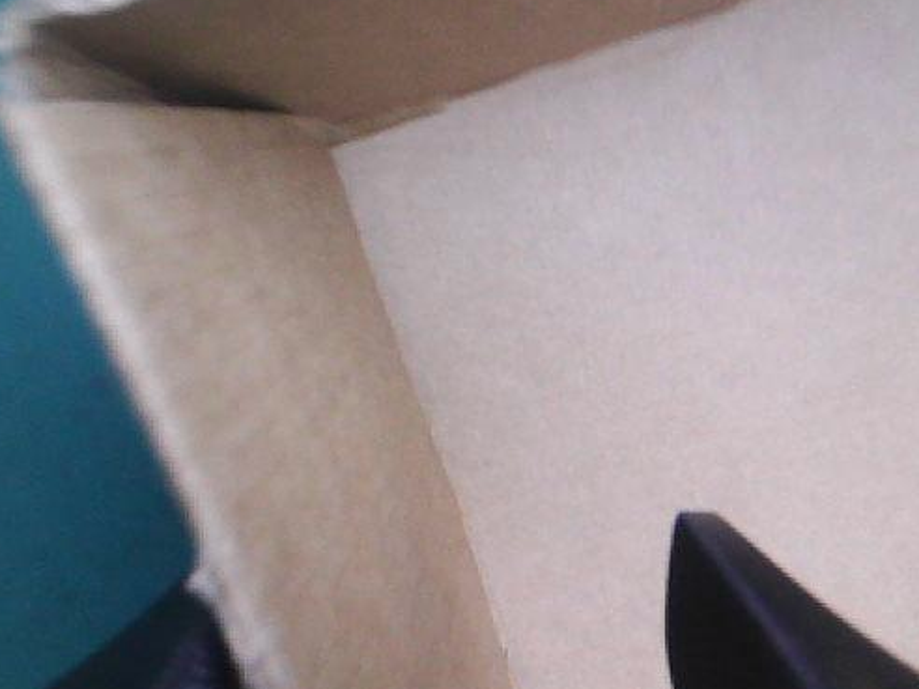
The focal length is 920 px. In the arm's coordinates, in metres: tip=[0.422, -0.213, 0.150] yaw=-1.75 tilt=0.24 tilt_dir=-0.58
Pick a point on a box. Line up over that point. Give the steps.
Box: at (492, 253)
Where the gripper would land: (445, 451)
Offset right in the image ≈ 0.011 m
Offset up in the image ≈ 0.040 m
Image right, in the arm's axes = (cos(yaw), sin(yaw)) = (cos(-1.75), sin(-1.75)) = (-0.178, -0.984)
Image up, in the arm's axes = (-sin(yaw), cos(yaw)) = (0.984, -0.178)
Move = offset right * image right + offset up * image up = 0.011 * (-0.178, -0.984) + 0.040 * (0.984, -0.178) = (0.037, -0.018) m
Target = tip + move = (0.422, -0.213) + (0.037, -0.018) = (0.459, -0.231) m
Distance to move = sqrt(0.037^2 + (-0.018)^2) = 0.041 m
Already lined up (within 0.02 m)? 0.041 >= 0.02, so no
